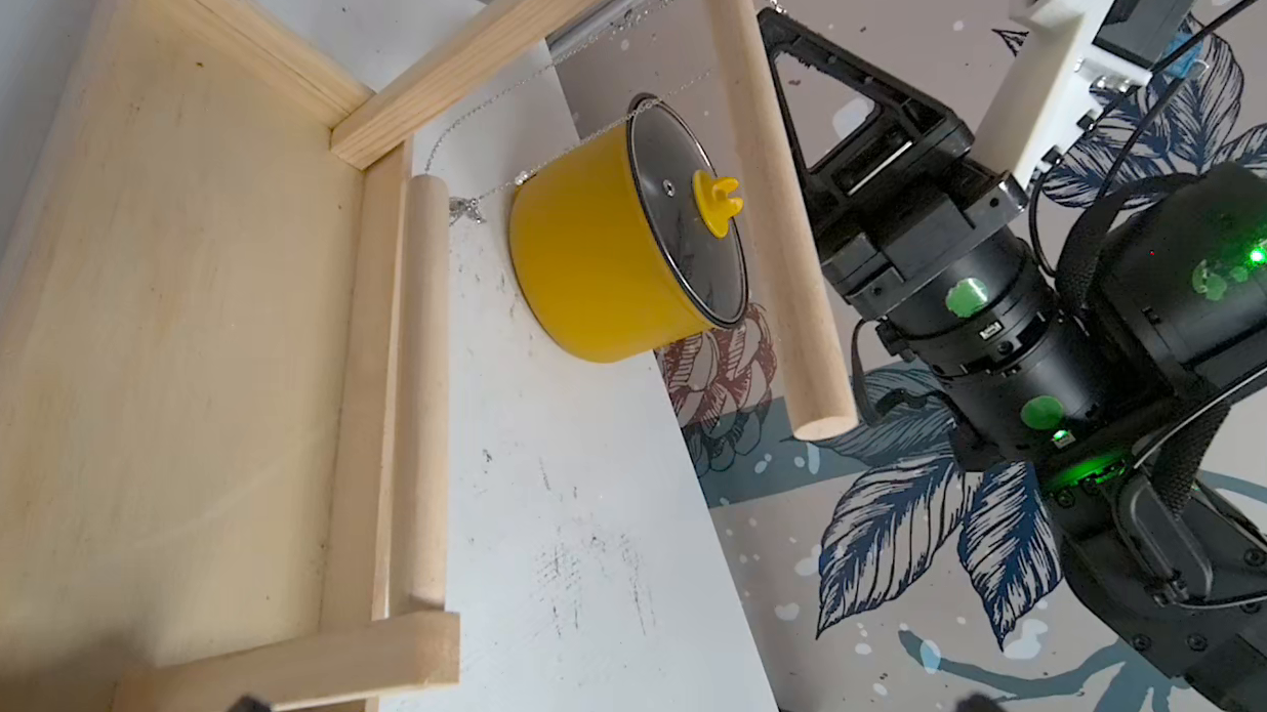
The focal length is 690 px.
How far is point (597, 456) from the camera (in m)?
0.53
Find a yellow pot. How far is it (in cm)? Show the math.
Position in the image: (587, 268)
Edges: (567, 154), (697, 335)
Span in the image = √((697 − 567)² + (335 − 154)²) = 223 px
True span ≈ 15.1 cm
Depth = focal length × true span ÷ span in the image = 690 × 15.1 ÷ 223 = 46.7 cm
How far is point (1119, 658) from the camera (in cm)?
55.8
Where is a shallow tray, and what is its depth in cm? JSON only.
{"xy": [163, 373], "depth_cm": 28.3}
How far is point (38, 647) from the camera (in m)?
0.22
